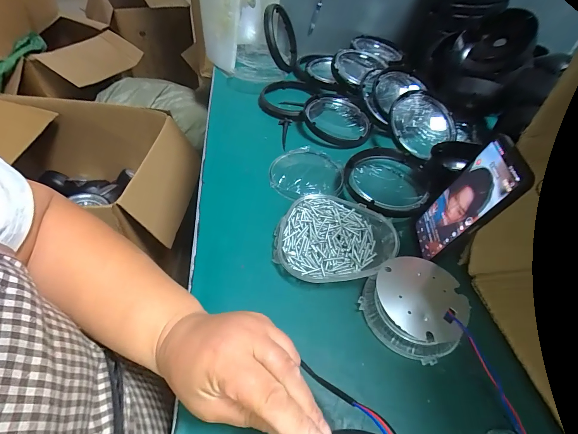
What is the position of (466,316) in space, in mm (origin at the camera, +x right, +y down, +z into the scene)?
(189, 106, 324)

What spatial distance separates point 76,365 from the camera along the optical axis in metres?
0.23

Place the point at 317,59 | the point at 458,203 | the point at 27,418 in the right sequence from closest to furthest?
the point at 27,418, the point at 458,203, the point at 317,59

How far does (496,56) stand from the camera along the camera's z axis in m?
0.63

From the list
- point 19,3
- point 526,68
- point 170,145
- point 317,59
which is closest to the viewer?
point 526,68

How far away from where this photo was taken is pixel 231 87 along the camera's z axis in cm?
70.7

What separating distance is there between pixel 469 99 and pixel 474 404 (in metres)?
0.53

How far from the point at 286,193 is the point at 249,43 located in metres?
0.52

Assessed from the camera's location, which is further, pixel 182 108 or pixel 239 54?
pixel 182 108

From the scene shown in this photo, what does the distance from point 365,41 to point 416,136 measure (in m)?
0.39

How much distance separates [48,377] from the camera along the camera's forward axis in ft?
0.64

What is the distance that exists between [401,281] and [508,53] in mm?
538

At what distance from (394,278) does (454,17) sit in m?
0.67

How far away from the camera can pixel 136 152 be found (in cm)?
115.5

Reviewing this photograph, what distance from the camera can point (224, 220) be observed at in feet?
3.05

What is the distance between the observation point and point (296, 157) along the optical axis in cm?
54.1

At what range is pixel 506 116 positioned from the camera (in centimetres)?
53.7

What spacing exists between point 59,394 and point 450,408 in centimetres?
33.1

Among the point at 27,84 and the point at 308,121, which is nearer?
the point at 308,121

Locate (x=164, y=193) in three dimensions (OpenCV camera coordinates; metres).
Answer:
(-0.474, -0.089, 1.160)

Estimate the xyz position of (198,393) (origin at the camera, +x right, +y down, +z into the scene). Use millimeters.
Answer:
(-61, 120, 207)

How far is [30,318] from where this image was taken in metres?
0.20
